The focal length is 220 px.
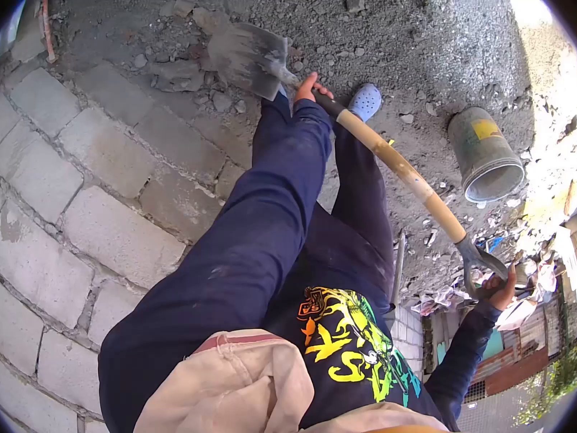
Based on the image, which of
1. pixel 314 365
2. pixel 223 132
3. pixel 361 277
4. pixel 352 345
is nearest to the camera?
pixel 314 365

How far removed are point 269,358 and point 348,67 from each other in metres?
0.96

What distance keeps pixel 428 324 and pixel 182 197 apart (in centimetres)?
414.6

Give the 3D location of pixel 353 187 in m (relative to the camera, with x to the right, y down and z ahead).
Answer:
(0.180, -0.082, 0.598)

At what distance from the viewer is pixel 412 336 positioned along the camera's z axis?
2.34 meters

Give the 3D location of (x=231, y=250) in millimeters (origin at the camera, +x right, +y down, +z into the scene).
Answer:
(-51, 30, 193)

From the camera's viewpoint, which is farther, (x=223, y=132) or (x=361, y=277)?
(x=223, y=132)

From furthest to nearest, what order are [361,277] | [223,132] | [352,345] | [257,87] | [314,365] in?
[223,132] → [257,87] → [361,277] → [352,345] → [314,365]

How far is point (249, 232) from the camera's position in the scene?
0.700 ft

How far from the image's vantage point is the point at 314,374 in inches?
5.69

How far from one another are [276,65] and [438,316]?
405.5 centimetres

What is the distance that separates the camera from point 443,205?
35.7 cm

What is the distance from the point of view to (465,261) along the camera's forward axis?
34.6 cm

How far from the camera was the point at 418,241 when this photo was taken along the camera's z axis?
152.3 cm

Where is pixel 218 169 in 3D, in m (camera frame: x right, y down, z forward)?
(-0.286, -0.194, 0.867)

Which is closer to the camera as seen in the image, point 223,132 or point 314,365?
point 314,365

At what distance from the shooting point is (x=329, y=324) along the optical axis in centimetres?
19.6

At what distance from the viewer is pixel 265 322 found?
0.679 feet

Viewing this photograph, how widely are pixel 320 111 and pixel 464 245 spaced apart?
1.315 ft

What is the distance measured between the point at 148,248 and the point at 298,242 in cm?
52.1

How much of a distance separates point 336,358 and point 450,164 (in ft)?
3.92

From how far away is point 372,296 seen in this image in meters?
0.44
